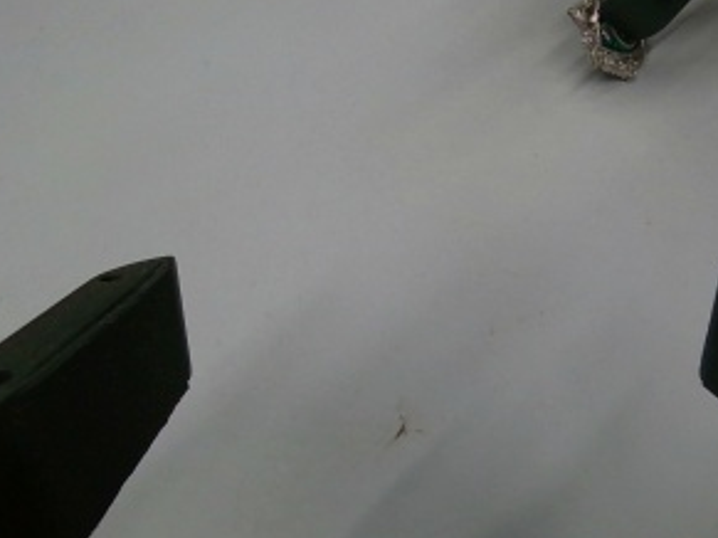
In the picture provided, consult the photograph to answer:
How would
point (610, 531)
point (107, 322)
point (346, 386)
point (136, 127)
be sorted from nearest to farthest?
point (107, 322)
point (610, 531)
point (346, 386)
point (136, 127)

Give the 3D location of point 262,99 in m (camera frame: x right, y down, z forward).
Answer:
(-0.039, -0.069, 0.223)

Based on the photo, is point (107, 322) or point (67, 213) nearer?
point (107, 322)

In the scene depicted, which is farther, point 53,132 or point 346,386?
point 53,132

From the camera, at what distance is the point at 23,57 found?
0.27 m

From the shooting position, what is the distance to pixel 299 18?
0.822 feet

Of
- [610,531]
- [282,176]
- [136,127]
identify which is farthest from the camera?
[136,127]

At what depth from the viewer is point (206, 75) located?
0.781 ft

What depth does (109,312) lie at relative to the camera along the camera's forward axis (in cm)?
7.6

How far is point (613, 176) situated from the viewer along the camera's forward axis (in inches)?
6.87

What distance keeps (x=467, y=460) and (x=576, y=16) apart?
0.17 metres

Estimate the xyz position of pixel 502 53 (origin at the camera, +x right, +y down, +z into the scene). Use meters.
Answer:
(0.059, -0.089, 0.216)

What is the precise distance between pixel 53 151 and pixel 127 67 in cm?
5.3

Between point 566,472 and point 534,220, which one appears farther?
point 534,220

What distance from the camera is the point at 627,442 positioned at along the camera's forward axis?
0.426ft

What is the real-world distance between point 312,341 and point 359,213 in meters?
0.05

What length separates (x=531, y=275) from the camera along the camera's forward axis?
0.16 m

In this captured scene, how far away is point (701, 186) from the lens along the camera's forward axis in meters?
0.17

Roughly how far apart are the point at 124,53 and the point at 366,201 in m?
0.15

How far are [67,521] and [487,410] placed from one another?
10.2cm

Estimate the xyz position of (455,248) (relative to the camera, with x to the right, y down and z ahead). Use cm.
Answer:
(3.1, -0.7, 17.0)

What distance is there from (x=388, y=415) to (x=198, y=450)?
52 millimetres

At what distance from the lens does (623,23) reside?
0.19 metres
